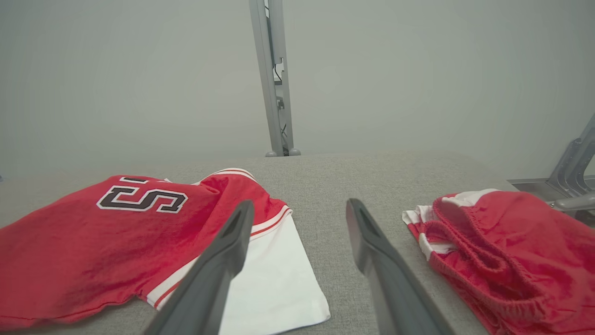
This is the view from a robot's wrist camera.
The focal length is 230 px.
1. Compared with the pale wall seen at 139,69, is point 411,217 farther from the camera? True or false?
False.
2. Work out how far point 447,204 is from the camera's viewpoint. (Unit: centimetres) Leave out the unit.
22.3
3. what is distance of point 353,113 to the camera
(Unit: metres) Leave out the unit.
0.687
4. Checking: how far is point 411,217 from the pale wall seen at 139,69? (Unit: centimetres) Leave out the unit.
74.1
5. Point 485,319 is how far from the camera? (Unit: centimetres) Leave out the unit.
17.0
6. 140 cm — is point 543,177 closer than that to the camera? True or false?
True.
